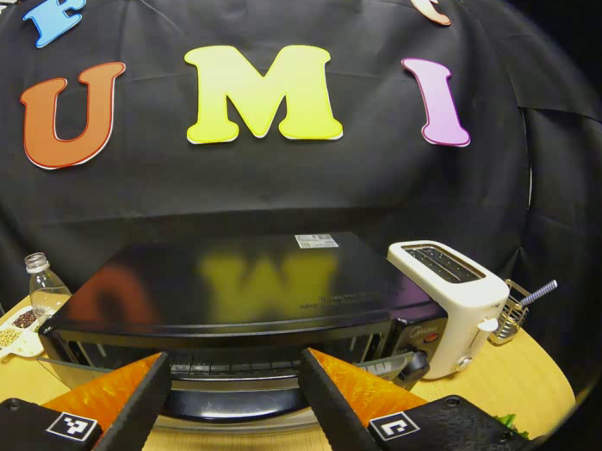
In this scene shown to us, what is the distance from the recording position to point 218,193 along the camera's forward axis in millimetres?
575

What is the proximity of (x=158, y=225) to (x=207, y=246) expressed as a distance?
0.308 meters

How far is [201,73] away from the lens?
505 millimetres

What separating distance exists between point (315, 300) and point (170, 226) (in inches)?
18.50

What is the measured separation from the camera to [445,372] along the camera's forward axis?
29.2 cm

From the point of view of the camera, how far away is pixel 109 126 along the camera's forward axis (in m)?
0.476

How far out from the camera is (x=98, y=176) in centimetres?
49.3

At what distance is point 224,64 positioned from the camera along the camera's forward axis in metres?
0.512

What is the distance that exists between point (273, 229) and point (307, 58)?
0.482 m

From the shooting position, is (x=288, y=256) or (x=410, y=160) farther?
(x=410, y=160)

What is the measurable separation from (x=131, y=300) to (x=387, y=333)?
208mm

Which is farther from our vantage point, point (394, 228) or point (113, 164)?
point (394, 228)

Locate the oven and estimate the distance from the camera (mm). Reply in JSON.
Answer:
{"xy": [234, 311], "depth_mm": 186}

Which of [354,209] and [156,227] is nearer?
[156,227]

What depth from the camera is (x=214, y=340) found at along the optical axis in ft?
0.507

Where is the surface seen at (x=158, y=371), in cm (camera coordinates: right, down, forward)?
(-6.8, 8.3, 10.5)

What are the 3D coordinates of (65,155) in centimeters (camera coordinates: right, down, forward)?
(-54.0, -21.5, 45.5)

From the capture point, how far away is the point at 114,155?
0.495 m
